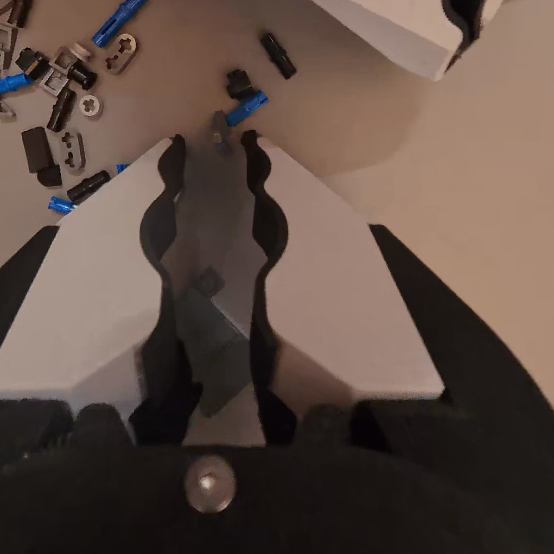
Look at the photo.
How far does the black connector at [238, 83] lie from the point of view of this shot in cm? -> Depth: 13.6 centimetres.
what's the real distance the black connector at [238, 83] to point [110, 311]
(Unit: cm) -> ~9.5 centimetres
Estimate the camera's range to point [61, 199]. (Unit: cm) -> 15.2 centimetres from the camera.
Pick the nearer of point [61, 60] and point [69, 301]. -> Point [69, 301], by the look of it.
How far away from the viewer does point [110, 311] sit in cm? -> Approximately 7.4 centimetres.
